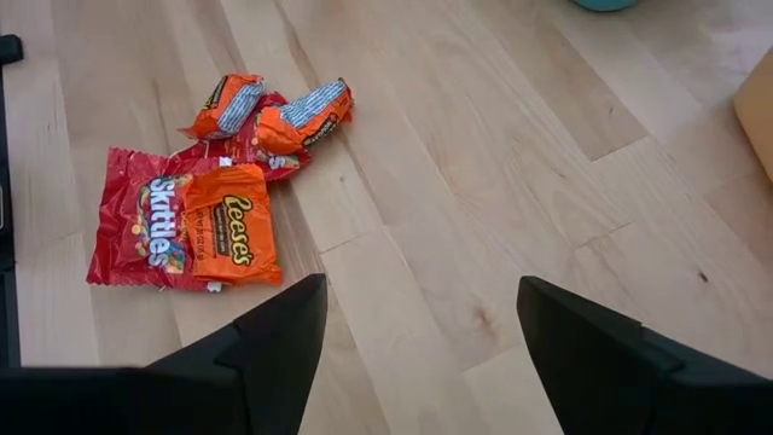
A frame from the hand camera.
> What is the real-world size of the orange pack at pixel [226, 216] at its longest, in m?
roughly 0.069 meters
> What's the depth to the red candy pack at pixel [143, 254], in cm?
roughly 22.5 centimeters
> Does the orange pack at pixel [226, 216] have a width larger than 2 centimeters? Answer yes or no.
yes
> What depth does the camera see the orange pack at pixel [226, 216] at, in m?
roughly 0.230 meters
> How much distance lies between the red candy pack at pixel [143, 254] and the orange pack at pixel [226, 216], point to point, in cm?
roughly 5.2 centimeters
